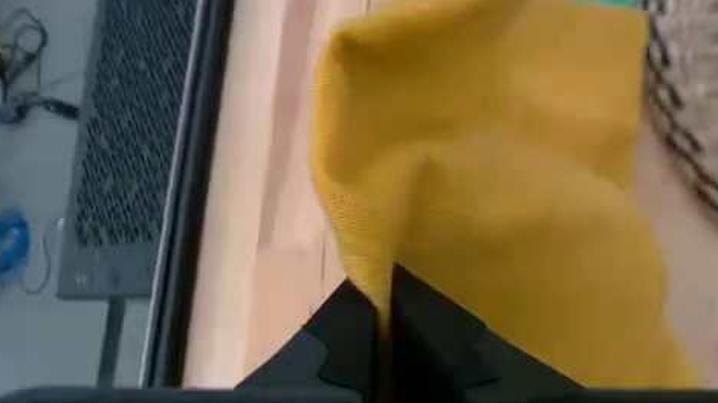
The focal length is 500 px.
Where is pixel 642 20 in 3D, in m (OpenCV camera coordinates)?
(0.150, -0.096, 0.268)

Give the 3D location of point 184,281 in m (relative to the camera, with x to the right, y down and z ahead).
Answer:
(-0.129, 0.059, 0.359)

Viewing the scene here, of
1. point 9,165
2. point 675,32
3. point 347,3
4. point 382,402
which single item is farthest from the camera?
point 9,165

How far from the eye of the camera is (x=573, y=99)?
23.7cm

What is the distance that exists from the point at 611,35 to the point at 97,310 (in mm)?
1548

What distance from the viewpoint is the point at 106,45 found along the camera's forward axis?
2.366 feet

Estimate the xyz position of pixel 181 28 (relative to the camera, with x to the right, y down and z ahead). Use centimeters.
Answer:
(-24.1, -23.4, 65.6)

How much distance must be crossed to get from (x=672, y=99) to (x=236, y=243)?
27.9 cm

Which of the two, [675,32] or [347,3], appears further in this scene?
[347,3]

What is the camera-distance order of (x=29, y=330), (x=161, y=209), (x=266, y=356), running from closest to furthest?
(x=266, y=356) → (x=161, y=209) → (x=29, y=330)

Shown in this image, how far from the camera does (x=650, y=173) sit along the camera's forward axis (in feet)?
0.838

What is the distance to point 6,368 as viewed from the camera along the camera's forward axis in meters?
1.561

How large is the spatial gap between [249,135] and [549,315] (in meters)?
0.282

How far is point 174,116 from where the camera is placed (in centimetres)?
62.4

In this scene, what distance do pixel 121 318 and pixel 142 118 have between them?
94.8 cm

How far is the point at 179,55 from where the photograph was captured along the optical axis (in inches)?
25.37

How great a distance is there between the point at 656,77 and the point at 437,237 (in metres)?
0.215

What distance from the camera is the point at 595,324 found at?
0.153 meters

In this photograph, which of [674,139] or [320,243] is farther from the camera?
[320,243]

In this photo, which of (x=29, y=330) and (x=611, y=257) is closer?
(x=611, y=257)

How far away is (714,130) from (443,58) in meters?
0.205

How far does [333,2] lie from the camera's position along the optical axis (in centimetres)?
36.5

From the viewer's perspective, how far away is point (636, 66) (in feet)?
0.856
